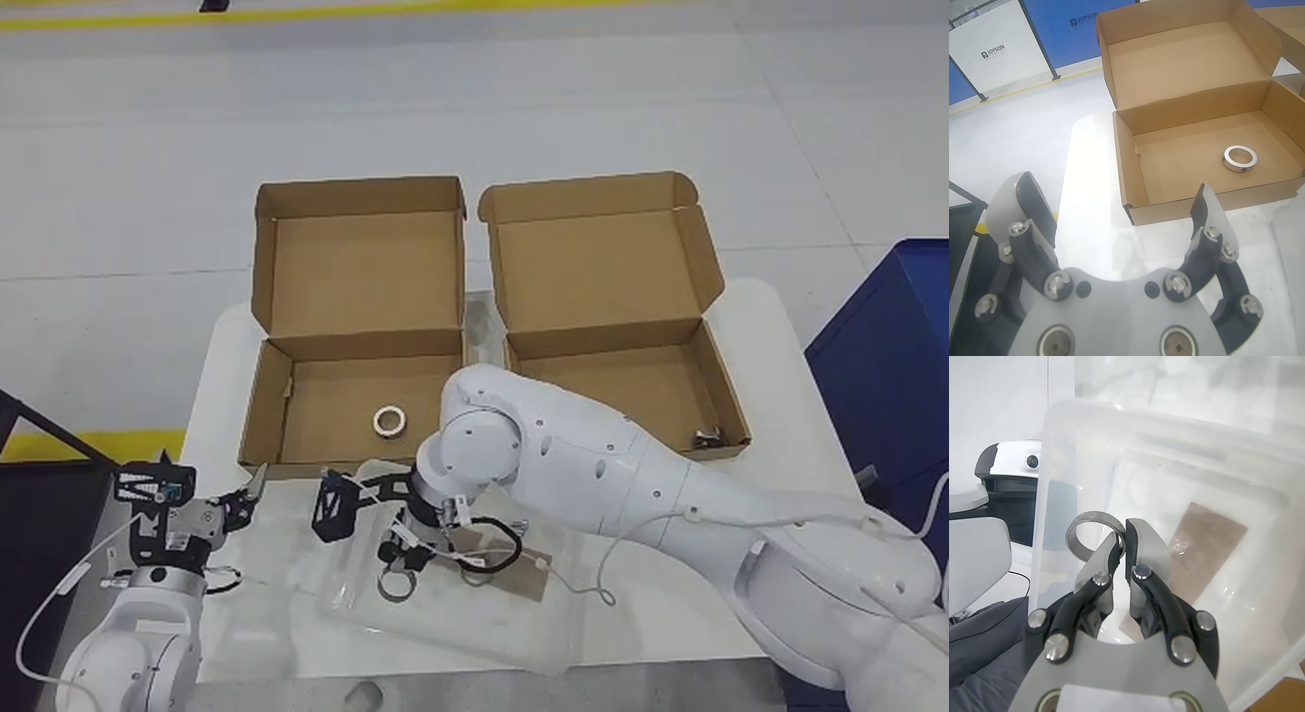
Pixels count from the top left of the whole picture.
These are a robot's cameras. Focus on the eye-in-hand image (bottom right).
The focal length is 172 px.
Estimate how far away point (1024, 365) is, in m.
0.992
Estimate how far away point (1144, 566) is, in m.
0.091
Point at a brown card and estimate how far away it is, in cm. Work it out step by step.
Pixel: (1206, 551)
Edge pixels: (1173, 535), (1220, 567)
Span in pixels = √((1220 − 1173)² + (567 − 535)²) = 57 px
True span ≈ 6.0 cm
Depth = focal length × true span ÷ span in pixels = 172 × 6.0 ÷ 57 = 18.1 cm
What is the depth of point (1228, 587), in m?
0.186
